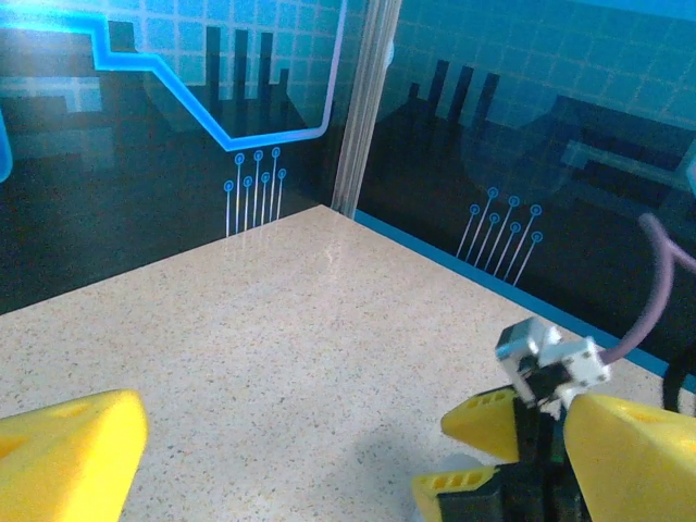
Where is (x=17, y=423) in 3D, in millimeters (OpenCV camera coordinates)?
(-57, 28, 73)

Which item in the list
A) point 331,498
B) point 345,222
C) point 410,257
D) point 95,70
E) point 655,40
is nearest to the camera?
point 331,498

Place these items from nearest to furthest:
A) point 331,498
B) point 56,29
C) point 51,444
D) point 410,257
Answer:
point 51,444 < point 331,498 < point 56,29 < point 410,257

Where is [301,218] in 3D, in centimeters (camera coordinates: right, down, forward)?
(-8.4, -7.7, 77.4)

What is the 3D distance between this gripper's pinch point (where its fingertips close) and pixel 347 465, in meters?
0.319

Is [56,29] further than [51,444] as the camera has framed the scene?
Yes

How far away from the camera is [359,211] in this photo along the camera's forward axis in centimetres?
87.0

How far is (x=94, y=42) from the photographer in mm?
409

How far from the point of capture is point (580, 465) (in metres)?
0.089

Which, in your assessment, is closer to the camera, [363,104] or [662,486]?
[662,486]

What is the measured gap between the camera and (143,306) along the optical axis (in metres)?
0.501

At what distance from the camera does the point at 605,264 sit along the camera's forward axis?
2.045 ft

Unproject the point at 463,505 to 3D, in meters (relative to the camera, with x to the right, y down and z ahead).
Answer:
(0.064, 0.136, 0.233)

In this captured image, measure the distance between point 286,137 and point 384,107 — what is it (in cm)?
19.9

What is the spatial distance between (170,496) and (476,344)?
15.44 inches

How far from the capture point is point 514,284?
0.718 meters

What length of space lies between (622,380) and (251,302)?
1.615 feet

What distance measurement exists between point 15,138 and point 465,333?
54.7cm

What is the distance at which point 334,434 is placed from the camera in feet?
1.314

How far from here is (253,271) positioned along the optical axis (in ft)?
1.983

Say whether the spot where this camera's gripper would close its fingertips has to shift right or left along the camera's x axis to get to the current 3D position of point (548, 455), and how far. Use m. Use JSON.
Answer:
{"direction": "right", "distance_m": 0.113}

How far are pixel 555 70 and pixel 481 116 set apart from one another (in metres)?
0.120

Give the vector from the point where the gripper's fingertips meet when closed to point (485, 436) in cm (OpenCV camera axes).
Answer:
(10.4, 10.0, 22.7)

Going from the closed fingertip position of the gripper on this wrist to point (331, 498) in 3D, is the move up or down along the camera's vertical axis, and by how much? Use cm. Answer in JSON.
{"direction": "down", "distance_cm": 16.3}

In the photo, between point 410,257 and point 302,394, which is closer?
point 302,394

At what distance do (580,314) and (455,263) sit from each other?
0.215m

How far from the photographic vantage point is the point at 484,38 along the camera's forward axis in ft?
2.063
